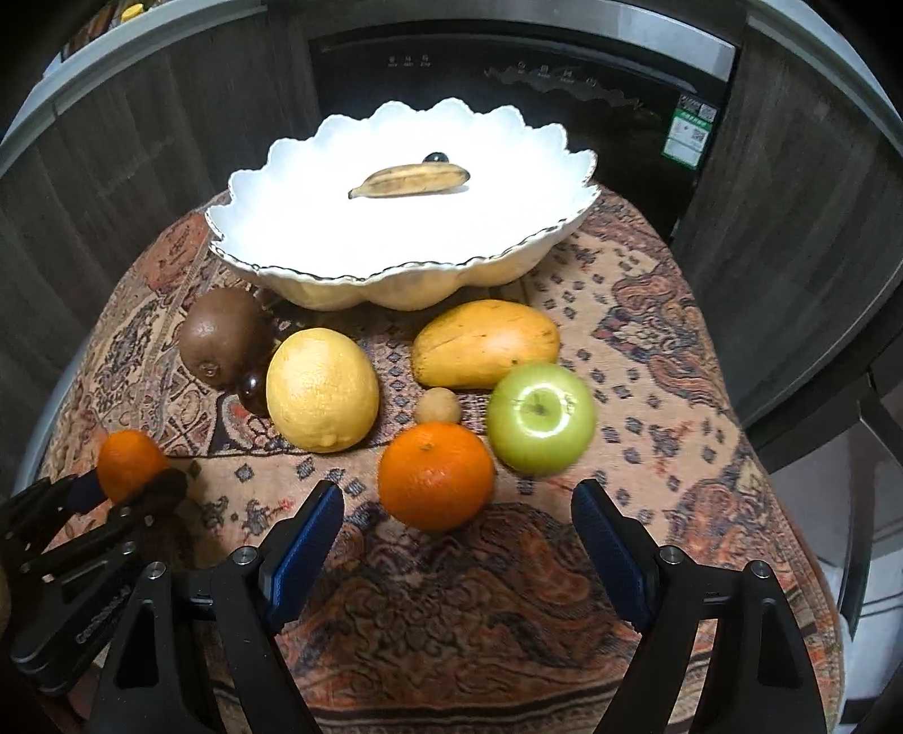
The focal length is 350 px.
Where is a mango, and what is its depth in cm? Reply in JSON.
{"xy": [486, 352], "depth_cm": 16.3}
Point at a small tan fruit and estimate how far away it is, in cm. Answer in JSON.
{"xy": [438, 407], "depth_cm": 16.2}
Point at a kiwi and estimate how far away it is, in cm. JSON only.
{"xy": [223, 342], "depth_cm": 16.1}
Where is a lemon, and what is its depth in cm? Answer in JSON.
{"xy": [322, 391], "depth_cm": 13.7}
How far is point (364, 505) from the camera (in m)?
0.155
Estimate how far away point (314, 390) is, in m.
0.136
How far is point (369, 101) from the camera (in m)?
0.389
